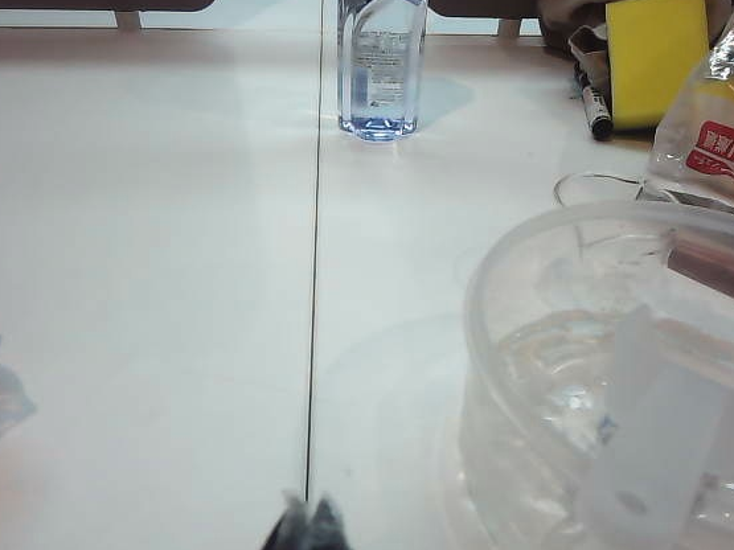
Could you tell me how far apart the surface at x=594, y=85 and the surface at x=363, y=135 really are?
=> 20.6 cm.
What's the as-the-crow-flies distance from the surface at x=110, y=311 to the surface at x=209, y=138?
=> 19.1 cm.
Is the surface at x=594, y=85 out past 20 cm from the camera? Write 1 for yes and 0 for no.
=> 1
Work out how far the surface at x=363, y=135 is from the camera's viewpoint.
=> 45.2 cm.
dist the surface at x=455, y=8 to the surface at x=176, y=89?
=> 30.2 cm.
